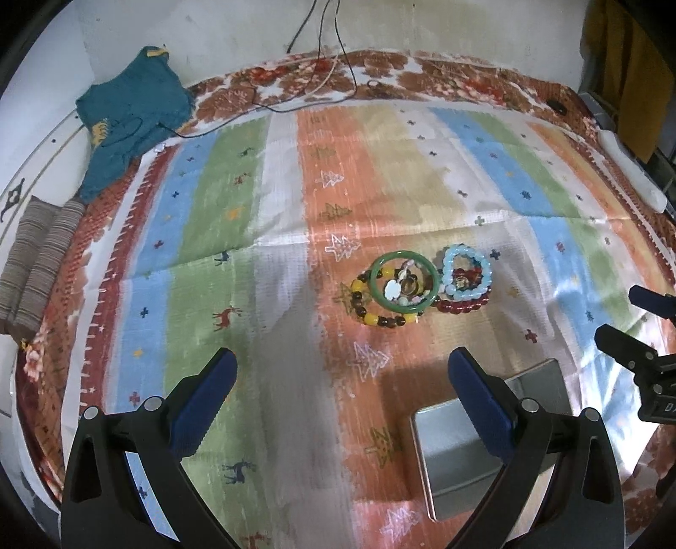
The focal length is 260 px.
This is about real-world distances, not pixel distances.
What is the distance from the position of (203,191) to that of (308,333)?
305 millimetres

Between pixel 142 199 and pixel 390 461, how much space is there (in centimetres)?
57.2

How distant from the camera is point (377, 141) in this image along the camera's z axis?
0.418 m

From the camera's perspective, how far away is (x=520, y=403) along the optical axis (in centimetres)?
6.3

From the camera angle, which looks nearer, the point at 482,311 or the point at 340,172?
the point at 482,311

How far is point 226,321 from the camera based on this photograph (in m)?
0.255

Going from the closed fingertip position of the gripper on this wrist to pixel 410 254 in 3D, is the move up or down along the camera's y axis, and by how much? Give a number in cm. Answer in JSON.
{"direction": "up", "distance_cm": 6.2}

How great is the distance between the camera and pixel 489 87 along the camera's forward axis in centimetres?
58.2

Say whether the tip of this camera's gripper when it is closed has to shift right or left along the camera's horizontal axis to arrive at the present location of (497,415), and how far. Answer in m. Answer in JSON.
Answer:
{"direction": "right", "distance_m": 0.050}

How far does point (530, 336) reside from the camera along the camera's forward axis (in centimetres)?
23.0

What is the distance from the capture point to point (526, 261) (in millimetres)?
281

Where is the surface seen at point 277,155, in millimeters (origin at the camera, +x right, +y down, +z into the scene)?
(-112, -213, 404)

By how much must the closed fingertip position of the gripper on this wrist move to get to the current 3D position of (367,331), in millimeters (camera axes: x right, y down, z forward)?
(25, 17, 118)

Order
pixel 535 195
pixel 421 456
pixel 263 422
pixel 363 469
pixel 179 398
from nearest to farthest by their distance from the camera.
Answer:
pixel 179 398 → pixel 421 456 → pixel 363 469 → pixel 263 422 → pixel 535 195

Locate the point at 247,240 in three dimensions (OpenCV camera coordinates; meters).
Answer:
(-0.120, -0.048, 0.309)

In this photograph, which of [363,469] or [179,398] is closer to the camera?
[179,398]

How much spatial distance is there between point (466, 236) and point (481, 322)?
0.116 m

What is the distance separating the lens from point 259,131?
0.454 m

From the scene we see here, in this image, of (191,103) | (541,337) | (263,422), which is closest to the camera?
(263,422)

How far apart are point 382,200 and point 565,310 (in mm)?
294

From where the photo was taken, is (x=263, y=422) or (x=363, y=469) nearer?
(x=363, y=469)

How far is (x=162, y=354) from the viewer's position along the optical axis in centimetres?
23.4

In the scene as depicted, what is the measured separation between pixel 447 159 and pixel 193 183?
0.448 m

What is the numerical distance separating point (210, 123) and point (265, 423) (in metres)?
0.674

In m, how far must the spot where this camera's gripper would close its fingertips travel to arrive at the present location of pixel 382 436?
0.126

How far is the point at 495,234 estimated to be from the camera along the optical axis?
303 mm

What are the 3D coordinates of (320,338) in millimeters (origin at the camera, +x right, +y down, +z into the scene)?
(-21, 57, 243)
